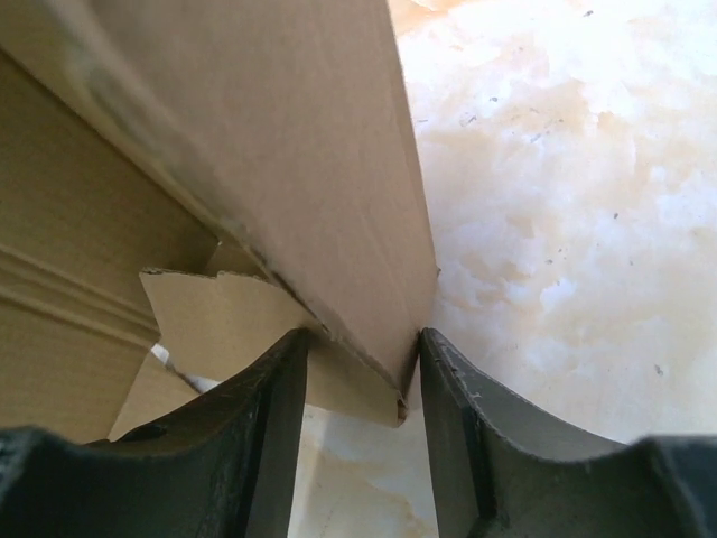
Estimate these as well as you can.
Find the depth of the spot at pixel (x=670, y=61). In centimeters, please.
18.0 cm
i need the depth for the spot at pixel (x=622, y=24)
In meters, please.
0.190 m
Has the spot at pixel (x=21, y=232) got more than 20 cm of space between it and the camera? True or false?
False
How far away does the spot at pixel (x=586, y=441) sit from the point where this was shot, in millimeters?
68 mm
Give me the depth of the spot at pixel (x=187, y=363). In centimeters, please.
17.4 cm
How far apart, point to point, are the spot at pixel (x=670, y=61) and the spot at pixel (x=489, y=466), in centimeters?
18.8 cm
